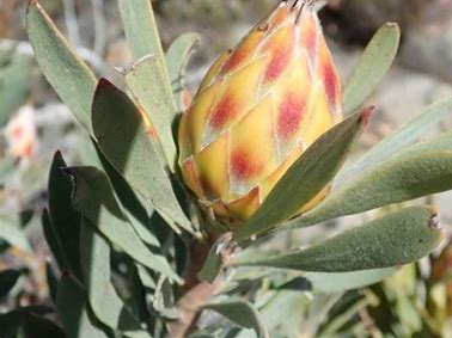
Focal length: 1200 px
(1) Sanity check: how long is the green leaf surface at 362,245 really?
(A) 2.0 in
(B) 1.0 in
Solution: A
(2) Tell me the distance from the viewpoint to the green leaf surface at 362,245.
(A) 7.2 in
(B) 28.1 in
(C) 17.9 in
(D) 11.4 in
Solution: D
